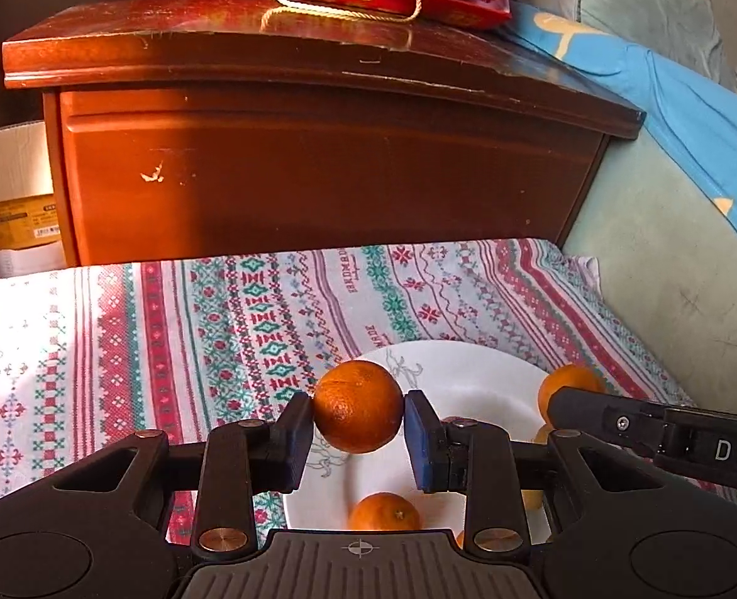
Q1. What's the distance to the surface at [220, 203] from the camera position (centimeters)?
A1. It's about 30.3 centimeters away.

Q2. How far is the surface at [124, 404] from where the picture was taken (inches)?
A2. The camera is 8.9 inches from the surface at [124, 404].

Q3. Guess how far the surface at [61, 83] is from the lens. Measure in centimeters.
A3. Its depth is about 20.2 centimeters.

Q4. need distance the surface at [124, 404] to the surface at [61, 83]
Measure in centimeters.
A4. Close to 18.4 centimeters.

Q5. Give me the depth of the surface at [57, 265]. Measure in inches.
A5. 15.9 inches, roughly.

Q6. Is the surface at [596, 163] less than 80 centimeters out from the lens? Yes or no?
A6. Yes

